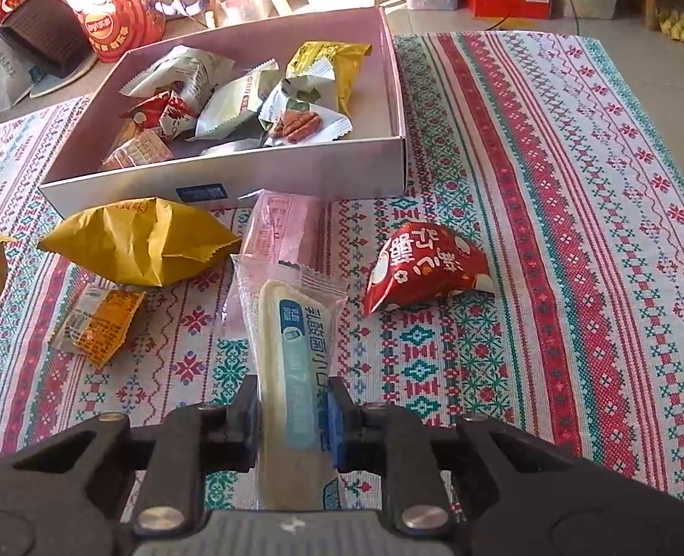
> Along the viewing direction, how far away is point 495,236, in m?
0.243 metres
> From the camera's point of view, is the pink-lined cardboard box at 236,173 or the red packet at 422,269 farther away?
The pink-lined cardboard box
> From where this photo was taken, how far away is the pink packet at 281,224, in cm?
23.1 centimetres
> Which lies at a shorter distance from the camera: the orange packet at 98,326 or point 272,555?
Point 272,555
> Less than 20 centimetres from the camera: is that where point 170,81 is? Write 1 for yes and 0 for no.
0
